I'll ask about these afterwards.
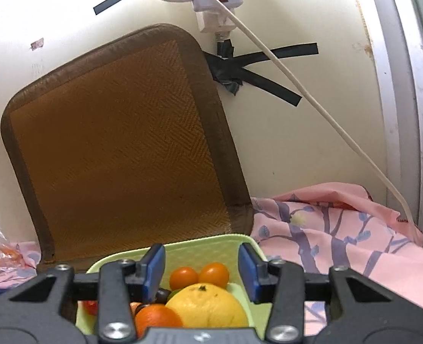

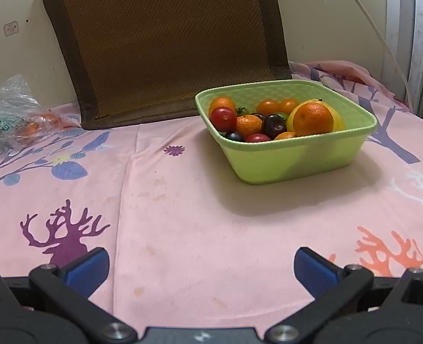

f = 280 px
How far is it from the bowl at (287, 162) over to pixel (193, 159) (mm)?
113

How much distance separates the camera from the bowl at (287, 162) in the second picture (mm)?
247

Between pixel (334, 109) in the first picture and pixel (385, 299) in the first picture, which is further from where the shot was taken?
pixel (334, 109) in the first picture

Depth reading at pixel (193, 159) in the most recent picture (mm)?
318

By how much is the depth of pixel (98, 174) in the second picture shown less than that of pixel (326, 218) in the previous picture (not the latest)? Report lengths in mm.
78

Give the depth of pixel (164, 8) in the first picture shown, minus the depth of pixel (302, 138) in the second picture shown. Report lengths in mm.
160

